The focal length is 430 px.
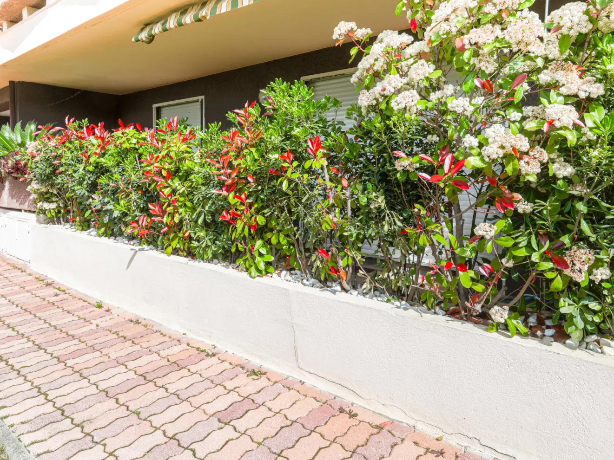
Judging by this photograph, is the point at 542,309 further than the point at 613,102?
Yes

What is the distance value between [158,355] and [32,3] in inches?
276

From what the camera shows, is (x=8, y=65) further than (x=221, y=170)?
Yes

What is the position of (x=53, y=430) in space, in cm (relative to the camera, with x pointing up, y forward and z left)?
(-128, 273, 163)

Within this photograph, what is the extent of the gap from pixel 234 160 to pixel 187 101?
5675 millimetres

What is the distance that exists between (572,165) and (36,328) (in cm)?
485

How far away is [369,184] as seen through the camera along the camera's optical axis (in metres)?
3.02

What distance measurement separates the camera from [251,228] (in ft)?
11.8

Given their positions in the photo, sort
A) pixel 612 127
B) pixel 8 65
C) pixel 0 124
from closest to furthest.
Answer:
pixel 612 127
pixel 8 65
pixel 0 124

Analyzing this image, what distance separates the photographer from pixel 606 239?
2206 mm

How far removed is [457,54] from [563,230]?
114 cm

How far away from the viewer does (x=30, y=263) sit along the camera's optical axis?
6790 mm

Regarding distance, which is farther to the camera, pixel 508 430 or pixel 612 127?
pixel 508 430

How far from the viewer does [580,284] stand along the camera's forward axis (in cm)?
226

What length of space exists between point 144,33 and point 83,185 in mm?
2126

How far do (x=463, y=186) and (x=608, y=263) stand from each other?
78 cm

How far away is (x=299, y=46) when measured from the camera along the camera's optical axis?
630cm

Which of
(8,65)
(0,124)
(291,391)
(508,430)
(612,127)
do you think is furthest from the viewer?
(0,124)

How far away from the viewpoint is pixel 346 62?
6.08m

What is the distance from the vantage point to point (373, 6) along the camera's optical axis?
484cm

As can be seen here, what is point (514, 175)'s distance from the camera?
2314mm

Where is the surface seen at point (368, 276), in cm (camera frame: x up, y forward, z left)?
(-34, 319, -44)

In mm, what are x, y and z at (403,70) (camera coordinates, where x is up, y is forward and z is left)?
(995, 2672, -594)
